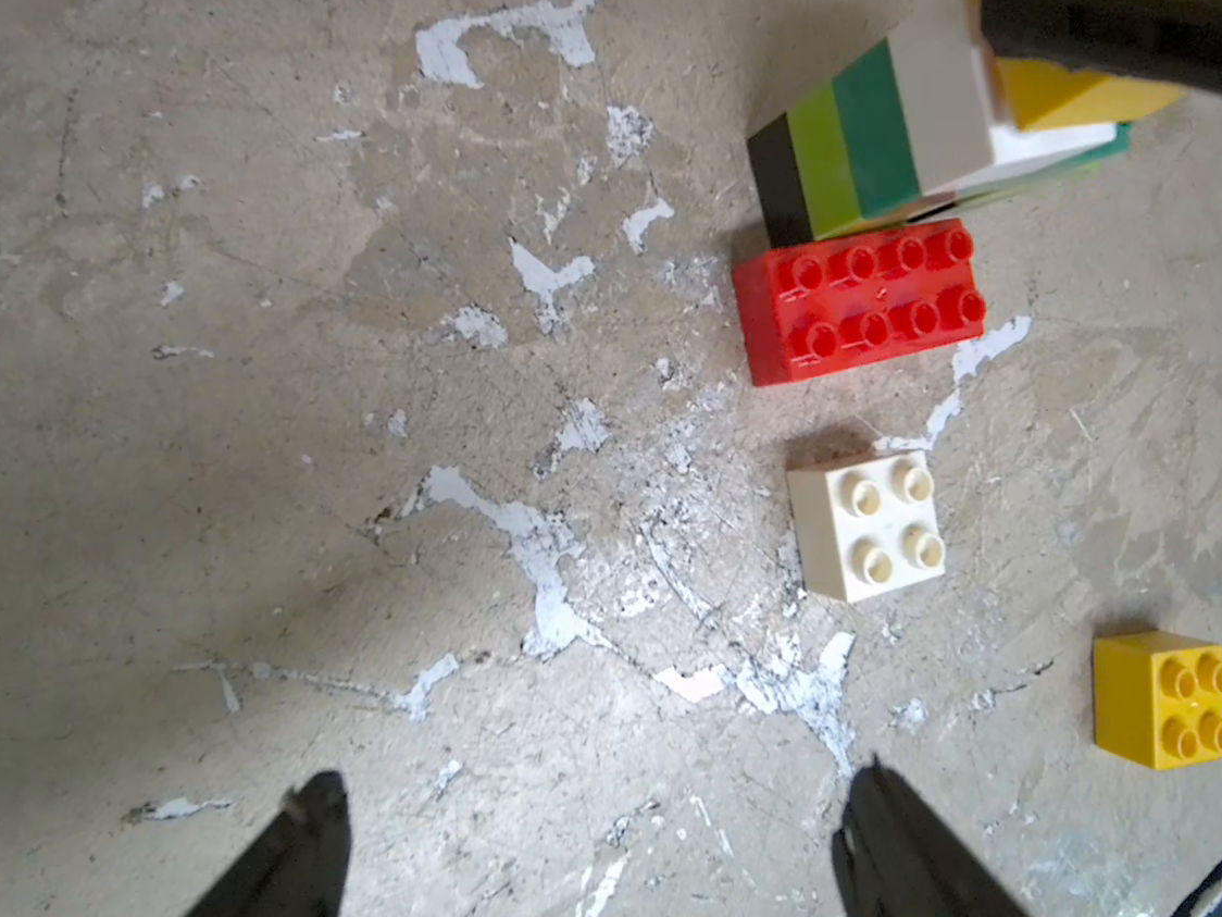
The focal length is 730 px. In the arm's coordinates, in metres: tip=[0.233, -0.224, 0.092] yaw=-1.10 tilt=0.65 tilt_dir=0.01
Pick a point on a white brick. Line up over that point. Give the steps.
White brick: pixel (868, 529)
Going straight down, the gripper lands at: (501, 664)
Offset right in the picture ≈ 0.090 m
Offset up in the picture ≈ 0.029 m
Picture right, in the arm's axes = (cos(yaw), sin(yaw)) = (cos(-1.10), sin(-1.10)) = (0.454, -0.891)
Picture up, in the arm's axes = (-sin(yaw), cos(yaw)) = (0.891, 0.454)
Move = offset right × picture right + offset up × picture up = 0.090 × (0.454, -0.891) + 0.029 × (0.891, 0.454) = (0.067, -0.067) m
New position = tip + move = (0.233, -0.224) + (0.067, -0.067) = (0.300, -0.291) m
Length of the move = √(0.067² + (-0.067)²) = 0.095 m
Lined up already (within 0.02 m)? 0.095 ≥ 0.02, so no
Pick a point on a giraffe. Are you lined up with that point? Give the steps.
Giraffe: pixel (889, 132)
Going straight down, the gripper lands at: (501, 664)
Offset right in the picture ≈ 0.073 m
Offset up in the picture ≈ 0.110 m
Picture right, in the arm's axes = (cos(yaw), sin(yaw)) = (cos(-1.10), sin(-1.10)) = (0.454, -0.891)
Picture up, in the arm's axes = (-sin(yaw), cos(yaw)) = (0.891, 0.454)
Move = offset right × picture right + offset up × picture up = 0.073 × (0.454, -0.891) + 0.110 × (0.891, 0.454) = (0.131, -0.015) m
New position = tip + move = (0.233, -0.224) + (0.131, -0.015) = (0.364, -0.239) m
Length of the move = √(0.131² + (-0.015)²) = 0.132 m
Lined up (within 0.02 m)? 0.132 ≥ 0.02, so no
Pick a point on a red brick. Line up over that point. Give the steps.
Red brick: pixel (861, 301)
Going straight down, the gripper lands at: (501, 664)
Offset right in the picture ≈ 0.090 m
Offset up in the picture ≈ 0.084 m
Picture right, in the arm's axes = (cos(yaw), sin(yaw)) = (cos(-1.10), sin(-1.10)) = (0.454, -0.891)
Picture up, in the arm's axes = (-sin(yaw), cos(yaw)) = (0.891, 0.454)
Move = offset right × picture right + offset up × picture up = 0.090 × (0.454, -0.891) + 0.084 × (0.891, 0.454) = (0.116, -0.042) m
New position = tip + move = (0.233, -0.224) + (0.116, -0.042) = (0.349, -0.266) m
Length of the move = √(0.116² + (-0.042)²) = 0.123 m
Lined up already (within 0.02 m)? 0.123 ≥ 0.02, so no
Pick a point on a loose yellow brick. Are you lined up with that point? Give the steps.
Loose yellow brick: pixel (1158, 698)
Going straight down, the gripper lands at: (501, 664)
Offset right in the picture ≈ 0.192 m
Offset up in the picture ≈ -0.020 m
Picture right, in the arm's axes = (cos(yaw), sin(yaw)) = (cos(-1.10), sin(-1.10)) = (0.454, -0.891)
Picture up, in the arm's axes = (-sin(yaw), cos(yaw)) = (0.891, 0.454)
Move = offset right × picture right + offset up × picture up = 0.192 × (0.454, -0.891) + (-0.020) × (0.891, 0.454) = (0.069, -0.180) m
New position = tip + move = (0.233, -0.224) + (0.069, -0.180) = (0.302, -0.404) m
Length of the move = √(0.069² + (-0.180)²) = 0.193 m
Lined up (within 0.02 m)? 0.193 ≥ 0.02, so no
